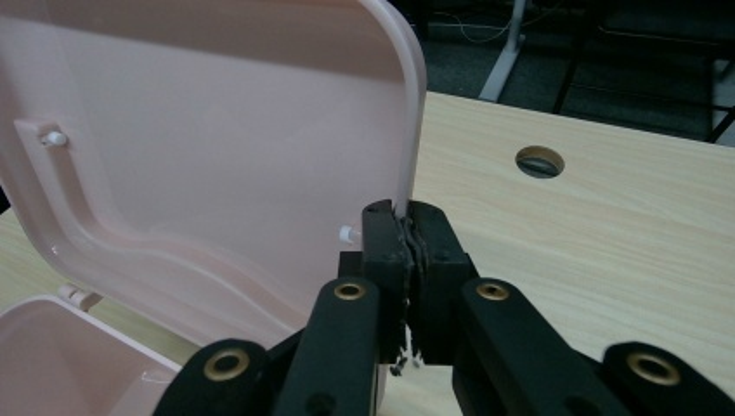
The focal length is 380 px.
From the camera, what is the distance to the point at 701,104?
4.189 ft

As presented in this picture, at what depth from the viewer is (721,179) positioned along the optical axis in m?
0.367

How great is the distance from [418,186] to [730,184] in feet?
0.981

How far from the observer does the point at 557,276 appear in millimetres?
322

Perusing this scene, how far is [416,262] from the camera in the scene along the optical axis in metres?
0.082

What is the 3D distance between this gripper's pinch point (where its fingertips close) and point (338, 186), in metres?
0.040

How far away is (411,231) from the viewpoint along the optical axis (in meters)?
0.093

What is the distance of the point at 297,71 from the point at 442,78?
1.559 meters

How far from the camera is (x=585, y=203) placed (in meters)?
0.365

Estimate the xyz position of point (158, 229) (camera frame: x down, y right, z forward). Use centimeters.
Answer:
(1.2, -11.5, 20.8)

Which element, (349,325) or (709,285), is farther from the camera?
(709,285)

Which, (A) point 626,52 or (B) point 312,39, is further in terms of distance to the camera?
(A) point 626,52

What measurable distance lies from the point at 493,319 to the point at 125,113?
0.639 ft

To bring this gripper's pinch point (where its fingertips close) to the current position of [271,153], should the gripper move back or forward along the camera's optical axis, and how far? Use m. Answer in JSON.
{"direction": "forward", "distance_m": 0.048}

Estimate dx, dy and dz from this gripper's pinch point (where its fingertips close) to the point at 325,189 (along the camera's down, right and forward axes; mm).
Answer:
(-14, -25, 37)

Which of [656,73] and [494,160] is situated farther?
[656,73]

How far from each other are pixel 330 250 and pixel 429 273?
0.092 m

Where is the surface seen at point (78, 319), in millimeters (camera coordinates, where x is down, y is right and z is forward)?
(64, -164, 212)

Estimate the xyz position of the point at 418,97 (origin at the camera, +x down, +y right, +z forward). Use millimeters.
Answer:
(-25, 12, 85)

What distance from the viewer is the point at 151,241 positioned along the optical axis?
0.693ft

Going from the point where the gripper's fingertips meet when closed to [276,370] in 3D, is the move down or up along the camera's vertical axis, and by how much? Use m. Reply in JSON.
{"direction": "down", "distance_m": 0.020}

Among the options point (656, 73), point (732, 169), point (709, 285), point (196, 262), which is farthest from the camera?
point (656, 73)

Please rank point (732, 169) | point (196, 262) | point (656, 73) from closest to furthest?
point (196, 262), point (732, 169), point (656, 73)

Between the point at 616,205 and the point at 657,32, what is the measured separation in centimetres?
86.1

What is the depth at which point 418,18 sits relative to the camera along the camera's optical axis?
1.532 metres

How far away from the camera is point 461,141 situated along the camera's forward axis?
1.433 ft

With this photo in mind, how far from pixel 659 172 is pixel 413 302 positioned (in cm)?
41.9
